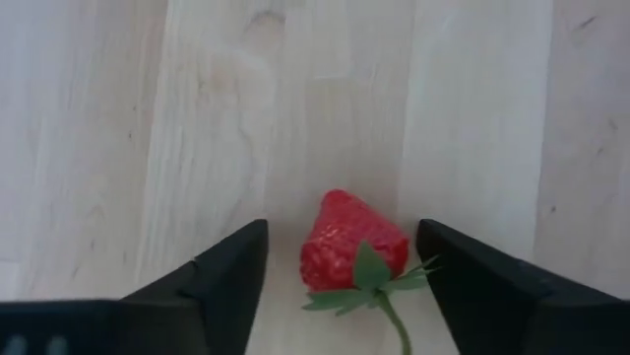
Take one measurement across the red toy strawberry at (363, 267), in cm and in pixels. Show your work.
Real size ≈ 3.5 cm
Endpoints: (306, 241), (410, 289)
Size in the image = √((410 - 306)² + (289 - 241)²) = 115 px
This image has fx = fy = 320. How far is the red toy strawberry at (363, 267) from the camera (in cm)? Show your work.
Depth = focal length · real size / size in the image = 320 · 3.5 / 115 = 9.7 cm
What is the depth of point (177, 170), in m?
0.118
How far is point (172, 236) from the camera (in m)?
0.117
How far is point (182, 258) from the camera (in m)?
0.117
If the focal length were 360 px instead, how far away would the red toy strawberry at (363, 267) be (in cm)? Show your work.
Depth = focal length · real size / size in the image = 360 · 3.5 / 115 = 11.0 cm
